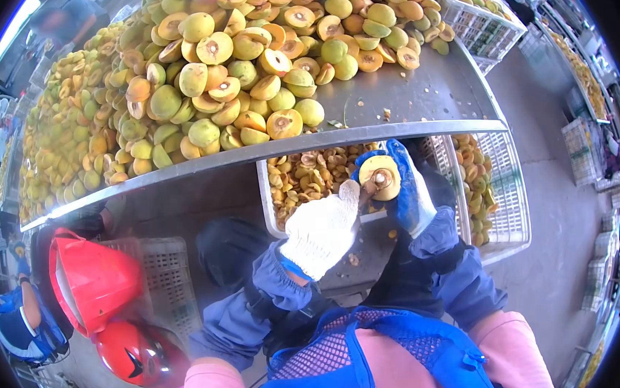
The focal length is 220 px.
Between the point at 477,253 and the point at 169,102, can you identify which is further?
the point at 169,102

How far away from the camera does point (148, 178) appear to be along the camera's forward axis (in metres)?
0.367

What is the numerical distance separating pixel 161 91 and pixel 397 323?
52.8cm

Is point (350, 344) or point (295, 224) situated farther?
point (295, 224)

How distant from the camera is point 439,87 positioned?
45.2 centimetres

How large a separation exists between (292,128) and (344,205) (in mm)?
187

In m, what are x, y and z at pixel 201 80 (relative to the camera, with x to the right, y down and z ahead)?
(-0.175, -0.186, 0.298)

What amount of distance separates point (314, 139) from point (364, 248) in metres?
0.507

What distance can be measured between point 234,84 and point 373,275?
73.5cm

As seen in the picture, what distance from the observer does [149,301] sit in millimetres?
488

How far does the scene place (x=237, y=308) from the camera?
26.0 cm

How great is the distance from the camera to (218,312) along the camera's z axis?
0.843ft

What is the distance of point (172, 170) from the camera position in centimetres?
37.2

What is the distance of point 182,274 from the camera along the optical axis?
2.341 feet

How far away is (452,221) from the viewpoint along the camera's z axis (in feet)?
0.807

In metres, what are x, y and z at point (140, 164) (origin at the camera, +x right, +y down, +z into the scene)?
(-0.362, -0.066, 0.372)

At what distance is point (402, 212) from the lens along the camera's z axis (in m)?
0.291

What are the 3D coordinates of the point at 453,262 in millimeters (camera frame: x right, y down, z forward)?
(213, 100, 269)

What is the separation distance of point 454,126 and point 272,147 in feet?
1.211

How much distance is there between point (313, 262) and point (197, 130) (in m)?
0.289

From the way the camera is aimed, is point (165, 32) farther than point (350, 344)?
Yes
